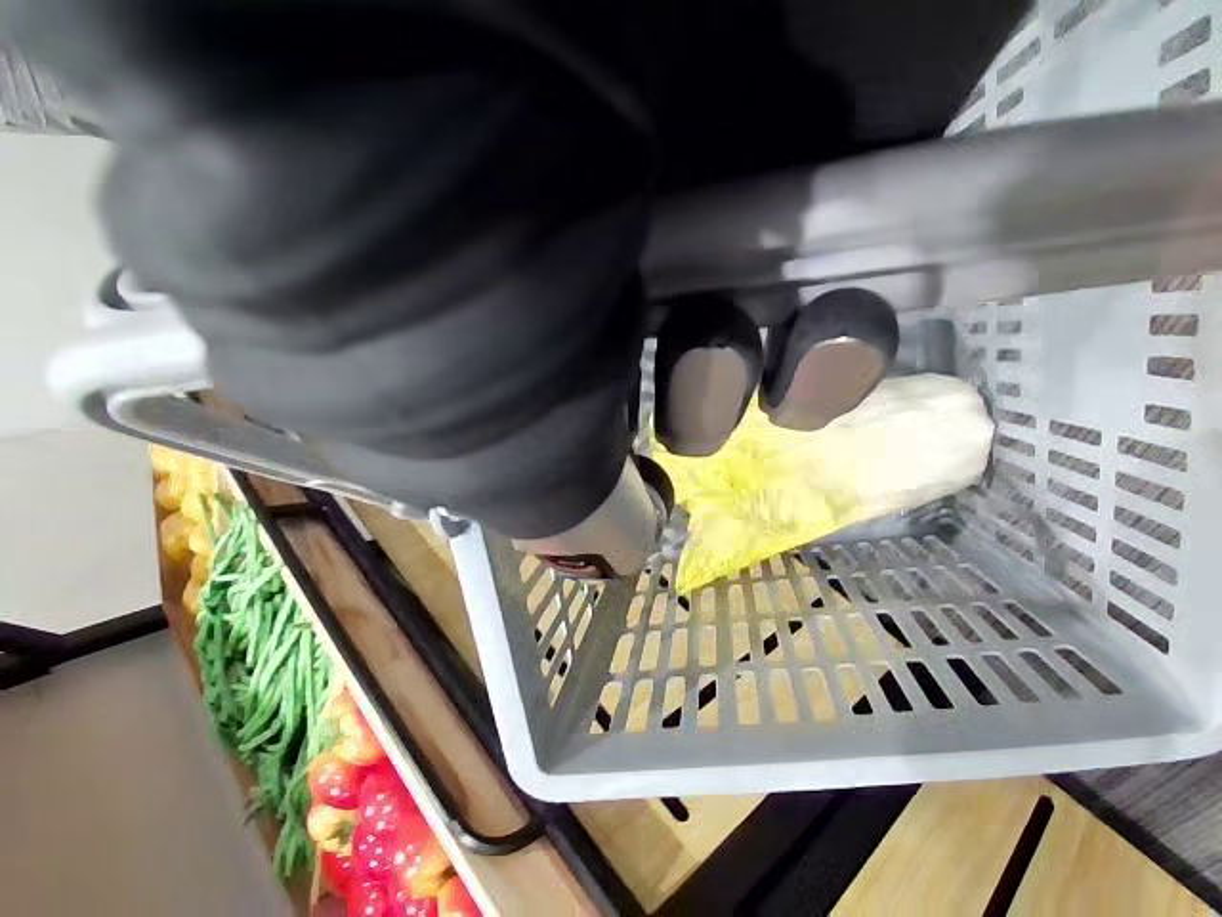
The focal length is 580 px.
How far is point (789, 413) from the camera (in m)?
0.109
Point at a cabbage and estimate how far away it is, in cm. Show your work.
Position in the image: (821, 469)
Endpoints: (686, 510), (978, 397)
Span in pixels = √((978 - 686)² + (510 - 397)²) = 313 px
Real span ≈ 17.7 cm
Depth = focal length · real span / span in pixels = 580 · 17.7 / 313 = 32.8 cm
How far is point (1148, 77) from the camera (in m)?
0.192
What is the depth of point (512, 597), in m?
0.253
